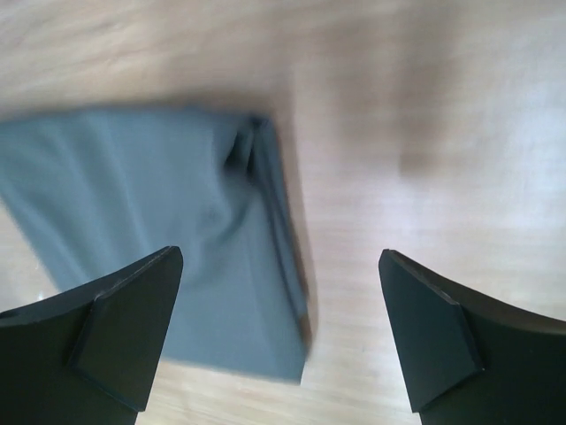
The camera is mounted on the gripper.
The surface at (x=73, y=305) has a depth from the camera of 8 centimeters.
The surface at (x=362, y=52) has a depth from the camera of 16 centimeters.
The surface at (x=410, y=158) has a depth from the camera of 17 centimeters.
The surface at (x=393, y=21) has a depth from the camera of 15 centimeters.
